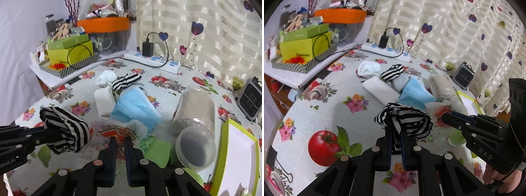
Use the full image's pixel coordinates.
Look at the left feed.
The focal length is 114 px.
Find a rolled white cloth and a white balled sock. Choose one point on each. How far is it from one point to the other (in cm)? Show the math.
Rolled white cloth: pixel (104, 100), depth ≈ 25.3 cm
White balled sock: pixel (106, 78), depth ≈ 28.6 cm
Offset in the image plane ≈ 6.2 cm
Depth offset = 28.6 − 25.3 = 3.3 cm
Distance = √(offset in the image plane² + depth offset²) = √(6.2² + 3.3²) = 7.0 cm
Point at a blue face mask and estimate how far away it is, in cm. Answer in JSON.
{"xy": [134, 107], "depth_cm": 18.9}
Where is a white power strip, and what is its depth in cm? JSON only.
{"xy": [153, 60], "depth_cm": 42.2}
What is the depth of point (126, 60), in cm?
48.2
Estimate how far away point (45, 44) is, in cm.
55.9
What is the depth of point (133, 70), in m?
0.402
